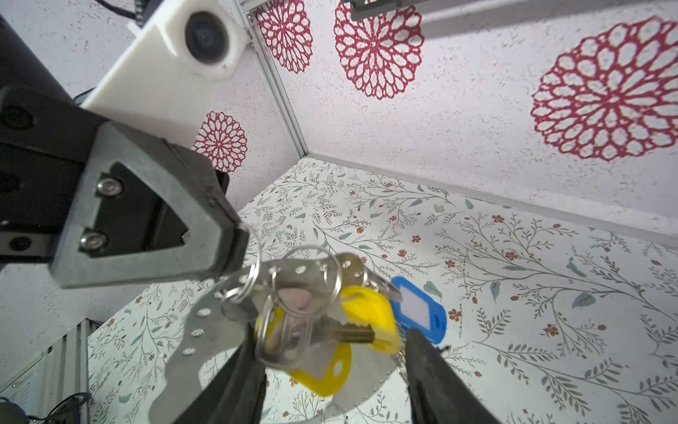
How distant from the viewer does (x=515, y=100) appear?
0.381 meters

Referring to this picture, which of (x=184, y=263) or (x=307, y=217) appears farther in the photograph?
(x=307, y=217)

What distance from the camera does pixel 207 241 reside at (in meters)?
0.077

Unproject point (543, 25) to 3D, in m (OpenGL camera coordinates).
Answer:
(0.273, 0.223, -0.312)

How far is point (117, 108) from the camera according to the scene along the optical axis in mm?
118

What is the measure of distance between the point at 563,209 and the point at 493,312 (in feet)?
0.802

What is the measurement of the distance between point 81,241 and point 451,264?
0.426 metres

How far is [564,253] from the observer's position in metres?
0.353

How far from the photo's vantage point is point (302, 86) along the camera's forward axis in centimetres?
69.5

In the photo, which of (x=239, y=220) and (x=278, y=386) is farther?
(x=278, y=386)

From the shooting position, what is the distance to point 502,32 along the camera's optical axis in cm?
34.2

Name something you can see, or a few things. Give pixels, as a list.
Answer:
- metal key (348, 334)
- blue tag (422, 308)

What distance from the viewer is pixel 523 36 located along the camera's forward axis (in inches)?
13.05

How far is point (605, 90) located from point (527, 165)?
0.137 metres

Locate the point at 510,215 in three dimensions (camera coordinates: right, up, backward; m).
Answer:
(0.312, -0.015, -0.425)

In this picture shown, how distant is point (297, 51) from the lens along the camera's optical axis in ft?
2.047

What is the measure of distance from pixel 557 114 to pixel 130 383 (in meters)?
0.820

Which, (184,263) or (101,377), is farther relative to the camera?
(101,377)
